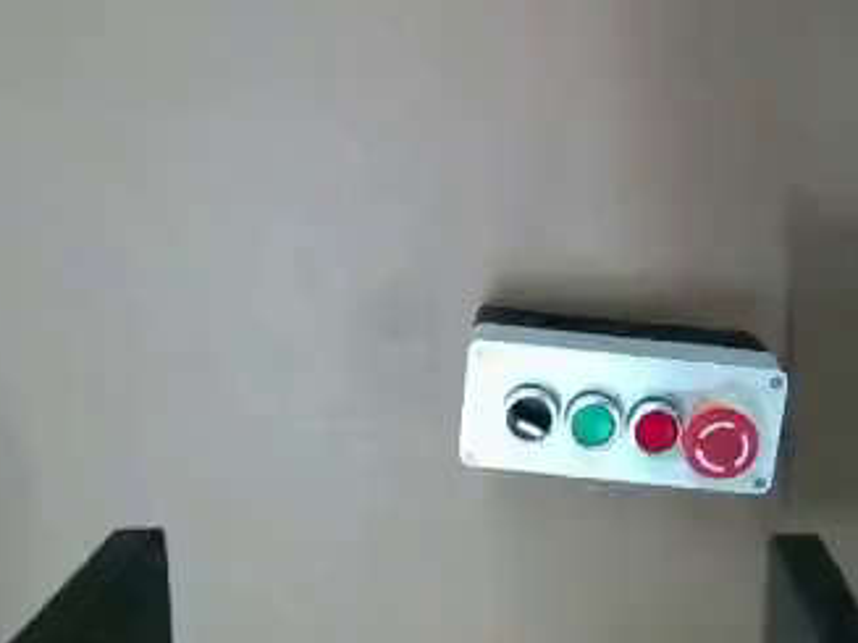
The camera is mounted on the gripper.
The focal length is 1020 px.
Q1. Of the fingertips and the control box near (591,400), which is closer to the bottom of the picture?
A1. The fingertips

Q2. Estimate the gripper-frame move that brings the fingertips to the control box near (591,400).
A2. 3.5 cm right, 9.1 cm down, 36.8 cm forward

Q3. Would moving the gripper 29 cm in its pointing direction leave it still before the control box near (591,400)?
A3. Yep

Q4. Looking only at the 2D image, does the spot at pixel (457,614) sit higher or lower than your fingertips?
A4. Lower

